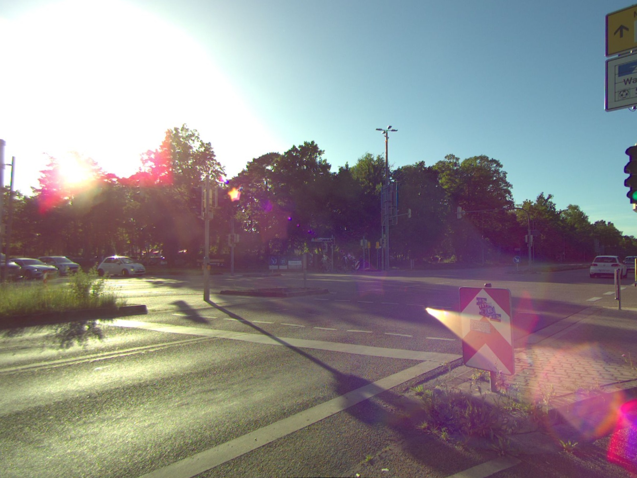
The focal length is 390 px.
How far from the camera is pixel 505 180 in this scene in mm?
78526

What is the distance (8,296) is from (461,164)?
70.7 m

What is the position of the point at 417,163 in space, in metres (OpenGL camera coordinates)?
(17.03, 12.35, -66.63)

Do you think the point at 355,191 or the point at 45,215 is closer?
the point at 355,191

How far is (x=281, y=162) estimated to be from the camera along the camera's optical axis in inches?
2449

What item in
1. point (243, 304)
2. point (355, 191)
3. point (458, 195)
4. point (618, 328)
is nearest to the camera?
point (618, 328)

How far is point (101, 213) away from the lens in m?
69.4

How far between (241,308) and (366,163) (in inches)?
2323

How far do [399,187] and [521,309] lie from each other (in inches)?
2041

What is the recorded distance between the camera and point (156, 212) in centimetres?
4777

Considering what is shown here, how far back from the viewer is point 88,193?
6969cm

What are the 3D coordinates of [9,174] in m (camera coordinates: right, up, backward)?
(-7.62, 1.53, -9.94)

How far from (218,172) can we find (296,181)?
12152 mm

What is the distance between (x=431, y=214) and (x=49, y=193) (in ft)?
226

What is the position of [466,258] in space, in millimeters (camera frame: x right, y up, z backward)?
(27330, -3515, -71270)

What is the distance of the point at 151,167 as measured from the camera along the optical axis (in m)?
51.7

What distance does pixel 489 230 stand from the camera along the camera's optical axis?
75.6 meters

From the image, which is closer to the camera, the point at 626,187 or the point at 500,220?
the point at 626,187

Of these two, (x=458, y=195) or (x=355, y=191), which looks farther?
(x=458, y=195)

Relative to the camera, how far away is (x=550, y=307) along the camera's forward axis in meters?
9.77

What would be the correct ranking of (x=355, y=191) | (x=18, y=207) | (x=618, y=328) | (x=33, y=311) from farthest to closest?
(x=18, y=207), (x=355, y=191), (x=33, y=311), (x=618, y=328)

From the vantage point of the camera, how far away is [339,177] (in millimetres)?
55120

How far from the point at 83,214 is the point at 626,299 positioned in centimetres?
7863
